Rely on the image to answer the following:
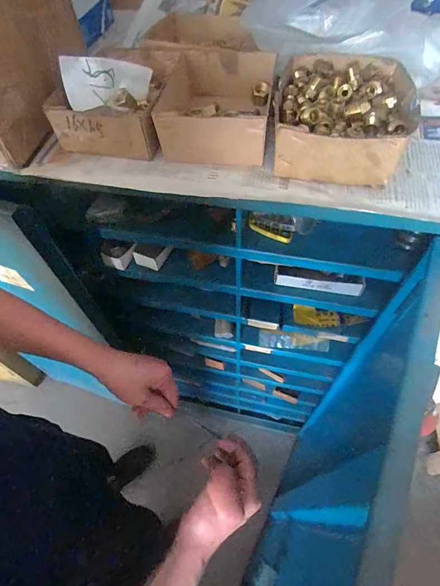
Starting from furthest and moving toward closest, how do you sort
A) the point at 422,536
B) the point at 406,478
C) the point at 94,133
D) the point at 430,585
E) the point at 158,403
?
the point at 406,478
the point at 422,536
the point at 430,585
the point at 158,403
the point at 94,133

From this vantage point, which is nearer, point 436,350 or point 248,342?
point 248,342

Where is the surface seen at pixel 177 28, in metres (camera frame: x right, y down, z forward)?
(-0.069, -0.431, 0.543)

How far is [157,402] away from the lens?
0.429 m

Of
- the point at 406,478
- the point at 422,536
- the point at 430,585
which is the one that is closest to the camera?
the point at 430,585

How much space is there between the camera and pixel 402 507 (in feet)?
3.822

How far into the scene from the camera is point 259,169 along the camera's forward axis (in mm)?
368

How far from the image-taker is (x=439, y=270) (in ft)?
3.203

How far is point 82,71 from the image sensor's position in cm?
39.0

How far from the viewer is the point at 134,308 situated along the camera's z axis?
68.9 centimetres

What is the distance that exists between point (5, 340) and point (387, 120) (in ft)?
1.555

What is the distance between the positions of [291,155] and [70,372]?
1342 millimetres

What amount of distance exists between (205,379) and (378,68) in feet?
2.841

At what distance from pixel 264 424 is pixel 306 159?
3.688 ft

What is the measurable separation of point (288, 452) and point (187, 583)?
97.8 cm

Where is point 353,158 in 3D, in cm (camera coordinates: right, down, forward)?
(12.9, -13.0, 32.1)

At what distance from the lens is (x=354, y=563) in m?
1.139

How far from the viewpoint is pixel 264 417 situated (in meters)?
1.249

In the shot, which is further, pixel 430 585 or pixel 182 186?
pixel 430 585

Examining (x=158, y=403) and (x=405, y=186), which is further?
(x=158, y=403)

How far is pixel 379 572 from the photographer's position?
3.564 feet

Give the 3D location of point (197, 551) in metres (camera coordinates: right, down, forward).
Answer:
(-0.022, 0.260, 0.335)

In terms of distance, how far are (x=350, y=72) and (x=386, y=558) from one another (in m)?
1.392
